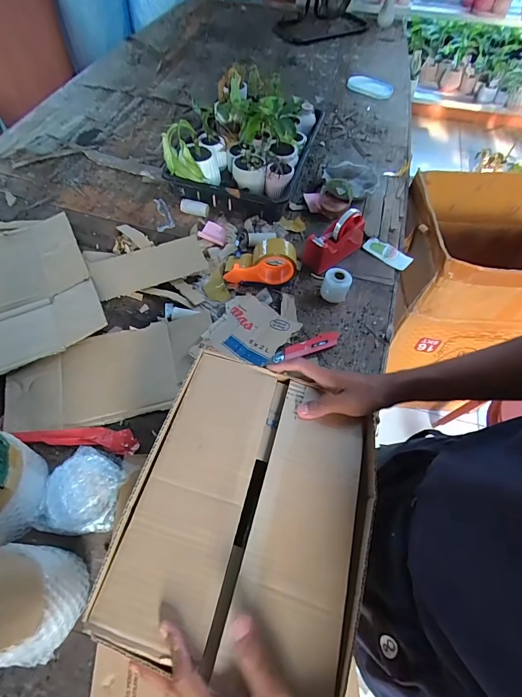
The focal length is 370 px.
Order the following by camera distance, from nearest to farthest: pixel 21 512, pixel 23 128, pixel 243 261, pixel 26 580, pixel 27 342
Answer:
1. pixel 26 580
2. pixel 21 512
3. pixel 27 342
4. pixel 243 261
5. pixel 23 128

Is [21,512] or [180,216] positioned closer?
[21,512]

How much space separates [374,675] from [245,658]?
20.7 cm

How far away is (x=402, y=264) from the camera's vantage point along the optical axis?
2.963ft

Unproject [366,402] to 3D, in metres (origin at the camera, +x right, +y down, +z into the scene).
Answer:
(0.130, 0.066, 0.470)

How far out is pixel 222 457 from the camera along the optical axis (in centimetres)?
45.0

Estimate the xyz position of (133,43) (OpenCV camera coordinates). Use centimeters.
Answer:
(-53.0, -127.1, 148.2)

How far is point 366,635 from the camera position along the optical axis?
439 mm

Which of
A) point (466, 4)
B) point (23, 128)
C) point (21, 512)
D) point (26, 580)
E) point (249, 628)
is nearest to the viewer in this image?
point (249, 628)

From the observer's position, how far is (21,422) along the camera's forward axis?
626 mm

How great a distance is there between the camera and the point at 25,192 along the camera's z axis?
0.952 meters

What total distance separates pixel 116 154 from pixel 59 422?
2.719 feet

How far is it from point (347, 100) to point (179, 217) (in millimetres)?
859

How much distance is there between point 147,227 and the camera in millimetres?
930

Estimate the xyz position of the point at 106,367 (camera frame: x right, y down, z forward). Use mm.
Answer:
(-296, 36, 698)

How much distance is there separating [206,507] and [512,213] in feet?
4.269

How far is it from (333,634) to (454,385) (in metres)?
0.294

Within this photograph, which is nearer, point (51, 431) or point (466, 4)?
point (51, 431)

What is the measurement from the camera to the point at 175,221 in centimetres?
94.3

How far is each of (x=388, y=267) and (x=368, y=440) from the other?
0.551 meters

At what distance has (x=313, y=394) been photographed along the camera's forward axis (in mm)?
503

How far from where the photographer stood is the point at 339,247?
86.5cm

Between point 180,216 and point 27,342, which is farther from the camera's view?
point 180,216
